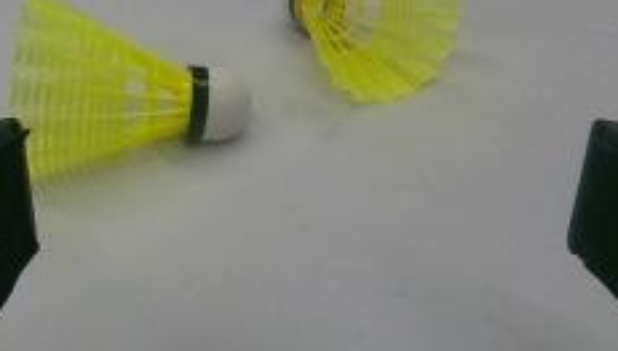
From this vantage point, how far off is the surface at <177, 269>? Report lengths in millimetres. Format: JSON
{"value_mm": 170}

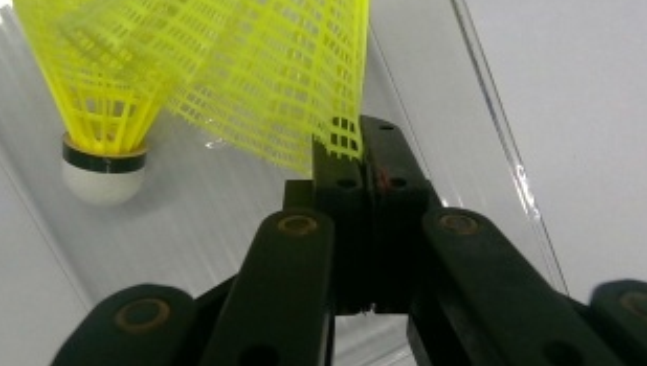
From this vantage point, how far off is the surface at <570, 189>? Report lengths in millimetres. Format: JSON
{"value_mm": 214}

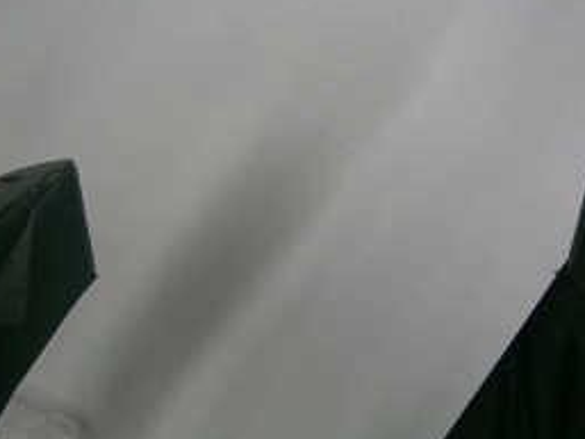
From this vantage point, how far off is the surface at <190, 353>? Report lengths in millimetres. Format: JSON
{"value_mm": 161}

